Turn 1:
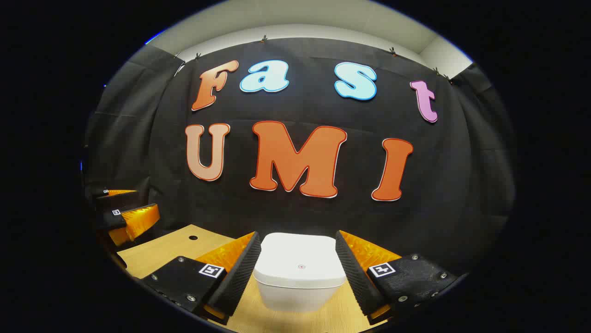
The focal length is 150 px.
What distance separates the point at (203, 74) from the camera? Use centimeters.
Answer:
56.8 centimetres
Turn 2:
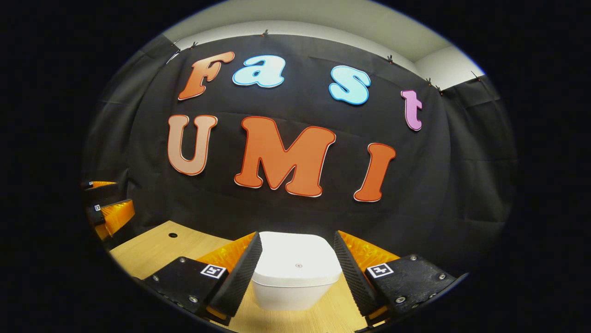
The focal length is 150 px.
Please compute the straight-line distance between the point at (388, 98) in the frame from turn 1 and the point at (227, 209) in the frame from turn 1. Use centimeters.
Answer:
94.8 centimetres
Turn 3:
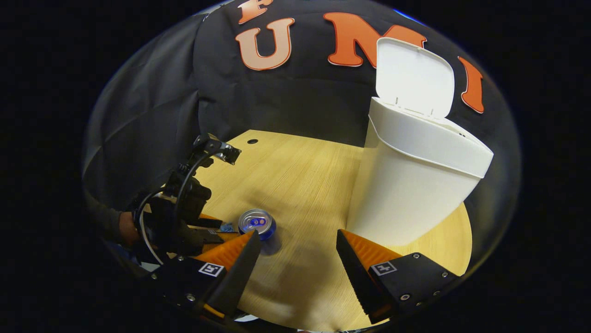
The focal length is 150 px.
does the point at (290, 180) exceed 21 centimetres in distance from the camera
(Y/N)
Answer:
Y
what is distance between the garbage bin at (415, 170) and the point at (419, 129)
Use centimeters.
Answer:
5.2 centimetres
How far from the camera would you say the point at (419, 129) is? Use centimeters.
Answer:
9.4 centimetres
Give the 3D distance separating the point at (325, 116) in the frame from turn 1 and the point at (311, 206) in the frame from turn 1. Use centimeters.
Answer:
41.1 centimetres
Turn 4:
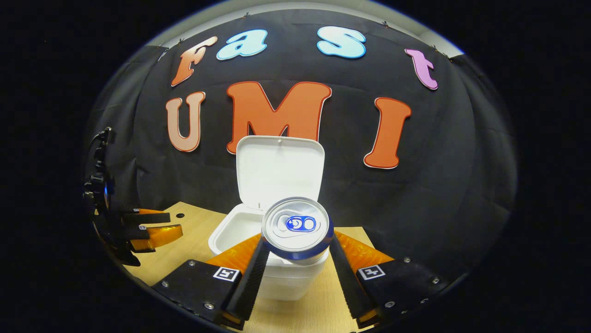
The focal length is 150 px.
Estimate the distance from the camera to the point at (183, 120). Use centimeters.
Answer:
46.7 centimetres
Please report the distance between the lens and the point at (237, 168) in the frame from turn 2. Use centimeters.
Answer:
55.7 centimetres
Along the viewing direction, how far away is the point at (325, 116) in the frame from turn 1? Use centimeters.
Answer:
53.1 centimetres
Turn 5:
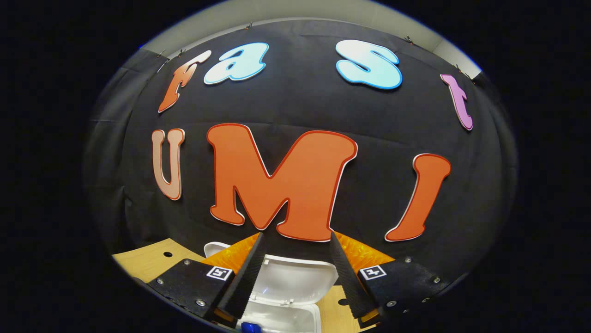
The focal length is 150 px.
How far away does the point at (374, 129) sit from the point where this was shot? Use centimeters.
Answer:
26.5 centimetres
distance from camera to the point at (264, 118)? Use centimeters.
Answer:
29.9 centimetres
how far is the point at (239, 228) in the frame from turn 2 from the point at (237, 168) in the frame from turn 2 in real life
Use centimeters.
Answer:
32.3 centimetres
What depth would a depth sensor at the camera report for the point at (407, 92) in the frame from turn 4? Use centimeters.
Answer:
34.3 centimetres
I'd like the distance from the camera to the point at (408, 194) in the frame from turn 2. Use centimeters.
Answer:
61.3 centimetres
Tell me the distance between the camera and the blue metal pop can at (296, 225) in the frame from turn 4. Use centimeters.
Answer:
11.5 centimetres
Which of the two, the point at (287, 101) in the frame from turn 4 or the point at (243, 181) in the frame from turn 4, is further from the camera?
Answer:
the point at (287, 101) in the frame from turn 4
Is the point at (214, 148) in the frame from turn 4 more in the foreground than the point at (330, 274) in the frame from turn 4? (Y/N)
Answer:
N
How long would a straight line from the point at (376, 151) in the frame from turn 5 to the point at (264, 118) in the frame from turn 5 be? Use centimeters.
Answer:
25.0 centimetres
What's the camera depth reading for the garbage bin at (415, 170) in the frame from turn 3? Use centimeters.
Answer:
11.9 centimetres
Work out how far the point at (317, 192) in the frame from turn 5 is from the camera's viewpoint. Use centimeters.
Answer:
30.1 centimetres
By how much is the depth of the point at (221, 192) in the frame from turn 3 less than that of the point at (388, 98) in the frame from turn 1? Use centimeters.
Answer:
9.5 centimetres
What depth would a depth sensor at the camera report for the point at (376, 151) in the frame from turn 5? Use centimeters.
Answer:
27.2 centimetres
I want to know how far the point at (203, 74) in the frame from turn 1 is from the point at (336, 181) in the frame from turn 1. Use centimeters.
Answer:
100.5 centimetres
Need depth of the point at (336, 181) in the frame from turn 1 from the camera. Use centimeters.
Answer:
55.6 centimetres
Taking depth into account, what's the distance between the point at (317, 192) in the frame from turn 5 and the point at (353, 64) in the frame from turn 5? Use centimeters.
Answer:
36.5 centimetres
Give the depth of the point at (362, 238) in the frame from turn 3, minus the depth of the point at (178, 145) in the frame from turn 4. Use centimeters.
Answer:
-40.8 centimetres
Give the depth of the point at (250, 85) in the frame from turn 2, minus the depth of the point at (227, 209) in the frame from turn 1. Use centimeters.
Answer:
-12.6 centimetres
